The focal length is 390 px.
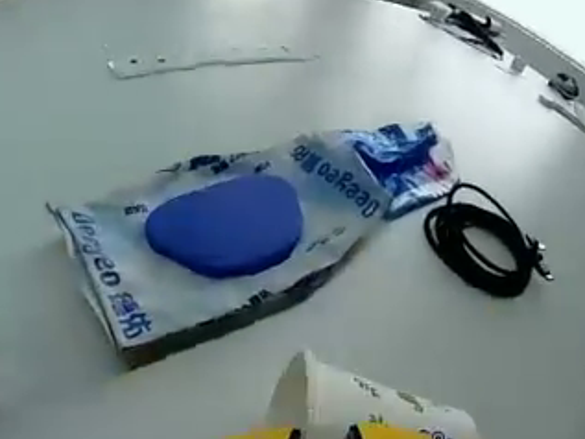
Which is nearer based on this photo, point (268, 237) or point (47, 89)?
point (268, 237)

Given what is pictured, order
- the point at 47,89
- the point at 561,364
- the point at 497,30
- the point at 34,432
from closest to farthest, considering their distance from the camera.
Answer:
the point at 34,432, the point at 561,364, the point at 47,89, the point at 497,30

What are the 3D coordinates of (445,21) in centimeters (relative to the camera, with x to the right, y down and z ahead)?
(65.0, -89.4, 146.5)

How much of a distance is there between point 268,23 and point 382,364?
620 mm

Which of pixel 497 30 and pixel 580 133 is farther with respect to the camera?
pixel 497 30

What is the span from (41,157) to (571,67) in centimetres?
248.4

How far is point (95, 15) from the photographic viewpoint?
514 mm

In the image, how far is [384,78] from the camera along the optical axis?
1.864ft

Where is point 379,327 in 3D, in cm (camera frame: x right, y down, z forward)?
(5.3, 6.6, 22.7)

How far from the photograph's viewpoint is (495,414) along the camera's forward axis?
7.78 inches

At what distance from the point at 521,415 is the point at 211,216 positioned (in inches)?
9.53

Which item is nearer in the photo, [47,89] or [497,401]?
[497,401]

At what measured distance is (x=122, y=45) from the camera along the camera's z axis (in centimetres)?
43.7

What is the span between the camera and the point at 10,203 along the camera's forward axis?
8.63 inches

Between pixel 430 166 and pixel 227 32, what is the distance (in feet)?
1.231

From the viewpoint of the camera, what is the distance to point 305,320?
0.219 metres

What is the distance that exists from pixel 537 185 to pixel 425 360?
391 mm

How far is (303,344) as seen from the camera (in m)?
0.207

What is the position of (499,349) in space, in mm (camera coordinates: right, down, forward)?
(147, 91, 237)

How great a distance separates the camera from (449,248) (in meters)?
0.289

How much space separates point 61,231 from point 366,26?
2.762 ft

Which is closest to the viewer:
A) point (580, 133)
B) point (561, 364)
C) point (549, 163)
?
point (561, 364)

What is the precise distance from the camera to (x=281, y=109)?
39.5 centimetres
